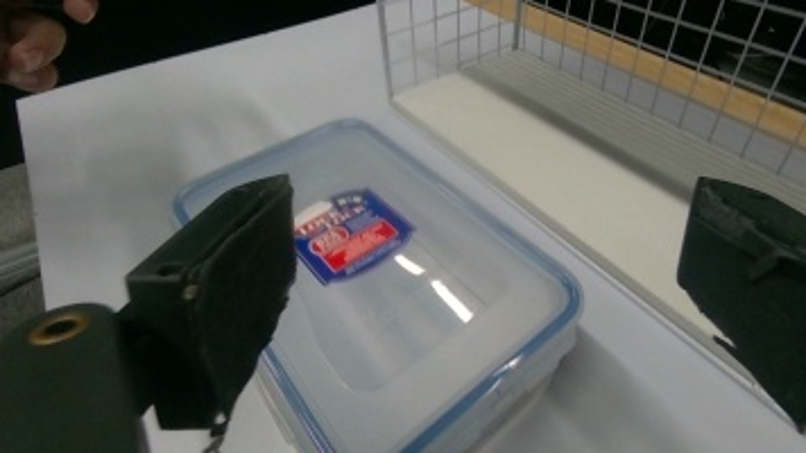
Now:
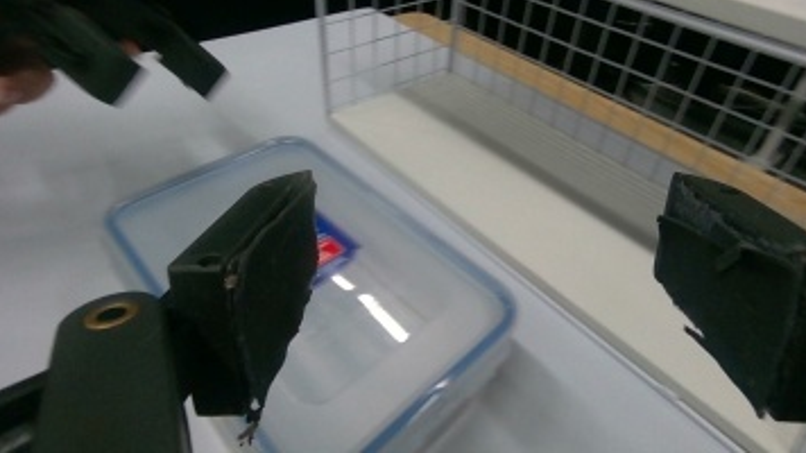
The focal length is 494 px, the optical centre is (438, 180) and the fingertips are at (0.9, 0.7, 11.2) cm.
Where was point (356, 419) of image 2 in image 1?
[409, 408]
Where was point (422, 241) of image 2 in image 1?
[482, 222]
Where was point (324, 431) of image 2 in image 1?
[375, 420]
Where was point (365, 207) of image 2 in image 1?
[422, 188]
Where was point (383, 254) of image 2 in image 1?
[441, 236]
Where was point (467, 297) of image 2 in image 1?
[529, 282]
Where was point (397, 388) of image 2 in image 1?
[454, 374]
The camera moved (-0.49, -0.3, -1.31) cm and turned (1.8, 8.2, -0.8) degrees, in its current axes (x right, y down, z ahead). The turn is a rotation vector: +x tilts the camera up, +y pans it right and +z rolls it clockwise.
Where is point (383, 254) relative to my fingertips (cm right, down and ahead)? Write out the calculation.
Match in image 1: (441, 236)
Lens distortion: small
Without the rotation = (441, 236) rotated by (-1.8, -8.2, 0.8) degrees = (369, 252)
Parallax in x = 369 − 383 = -14 px
Pixels from centre = 369 − 438 = -69 px
Depth = (focal length × move right − pixels from centre × move ahead) ÷ parallax = (494 × (-0.49) − (-69) × (-1.31)) ÷ (-14) = (-242.06 − 90.39) ÷ (-14) = -332.45 ÷ (-14) = 23.7 cm
Right of the camera = (x − centre x) × depth ÷ focal length = (383 − 438) × 23.7 ÷ 494 = -2.6 cm
Down from the camera = (y − centre y) × depth ÷ focal length = (254 − 180) × 23.7 ÷ 494 = 3.6 cm
From the fingertips = (right, down, depth) − fingertips = (-2.6, 3.6, 23.7) − (0.9, 0.7, 11.2) = (-3.5, 2.9, 12.5) cm
If I closed now, would that point be between the fingertips? no
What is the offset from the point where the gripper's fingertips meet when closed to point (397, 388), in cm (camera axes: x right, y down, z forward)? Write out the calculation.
Match in image 1: (454, 374)
Lens distortion: small
Without the rotation = (454, 374) rotated by (-1.8, -8.2, 0.8) degrees = (380, 393)
Parallax in x = 380 − 397 = -17 px
Pixels from centre = 380 − 438 = -58 px
Depth = (focal length × move right − pixels from centre × move ahead) ÷ parallax = (494 × (-0.49) − (-58) × (-1.31)) ÷ (-17) = (-242.06 − 75.98) ÷ (-17) = -318.04 ÷ (-17) = 18.7 cm
Right of the camera = (x − centre x) × depth ÷ focal length = (397 − 438) × 18.7 ÷ 494 = -1.6 cm
Down from the camera = (y − centre y) × depth ÷ focal length = (388 − 180) × 18.7 ÷ 494 = 7.9 cm
From the fingertips = (right, down, depth) − fingertips = (-1.6, 7.9, 18.7) − (0.9, 0.7, 11.2) = (-2.5, 7.2, 7.5) cm
If I closed now, would that point be between the fingertips? no
